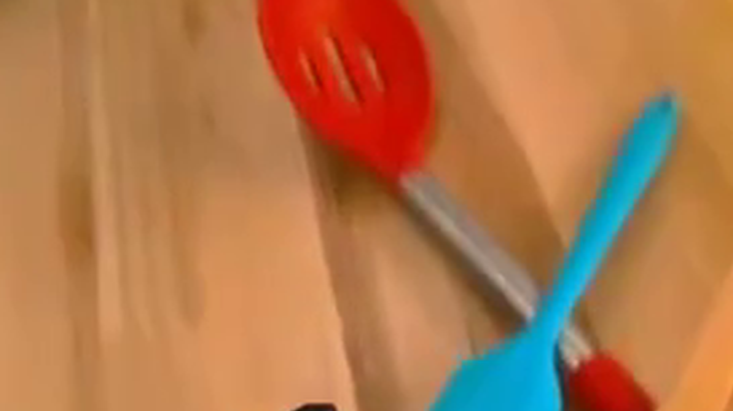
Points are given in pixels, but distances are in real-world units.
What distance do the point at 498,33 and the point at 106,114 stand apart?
17.9 centimetres

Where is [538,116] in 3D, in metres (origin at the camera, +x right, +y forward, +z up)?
(0.074, 0.368, 0.038)

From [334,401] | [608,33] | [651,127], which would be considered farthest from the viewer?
[608,33]

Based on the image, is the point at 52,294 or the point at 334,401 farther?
the point at 52,294

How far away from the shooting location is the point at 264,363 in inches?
12.75

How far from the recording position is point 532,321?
0.280 m

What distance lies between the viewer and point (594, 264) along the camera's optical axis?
0.978ft

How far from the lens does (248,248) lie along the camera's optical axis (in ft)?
1.169

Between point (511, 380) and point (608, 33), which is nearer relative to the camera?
point (511, 380)

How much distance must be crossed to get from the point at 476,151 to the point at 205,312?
0.410 feet

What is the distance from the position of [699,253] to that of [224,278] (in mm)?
183

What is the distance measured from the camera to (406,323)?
321 millimetres

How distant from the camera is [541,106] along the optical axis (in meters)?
0.371

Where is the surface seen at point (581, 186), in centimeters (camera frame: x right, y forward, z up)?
(8.6, 34.2, 0.8)

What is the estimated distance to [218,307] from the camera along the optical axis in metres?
0.342

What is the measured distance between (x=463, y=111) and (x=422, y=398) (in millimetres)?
133

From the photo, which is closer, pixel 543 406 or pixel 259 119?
pixel 543 406

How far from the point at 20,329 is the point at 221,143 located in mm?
108

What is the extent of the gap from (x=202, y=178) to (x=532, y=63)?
5.92 inches

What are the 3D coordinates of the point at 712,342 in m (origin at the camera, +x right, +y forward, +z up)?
(0.107, 0.254, -0.042)

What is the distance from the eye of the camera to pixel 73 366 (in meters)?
0.340

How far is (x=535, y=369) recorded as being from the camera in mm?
264

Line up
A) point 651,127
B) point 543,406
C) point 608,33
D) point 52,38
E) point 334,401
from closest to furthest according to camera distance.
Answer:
point 543,406
point 334,401
point 651,127
point 608,33
point 52,38
